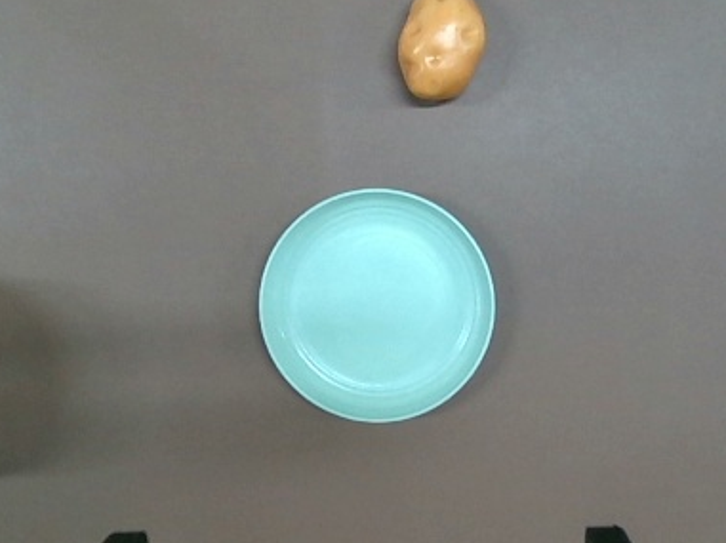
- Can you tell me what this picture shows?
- An empty pale turquoise plate sits on a plain grey-brown surface, with a shiny potato near the top edge and dark tips just showing at the bottom.
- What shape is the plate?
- Round, like a circle.
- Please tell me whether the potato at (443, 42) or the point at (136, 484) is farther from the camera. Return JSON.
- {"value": "point at (136, 484)"}
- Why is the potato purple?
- It isn't purple; it's a yellowish brown.
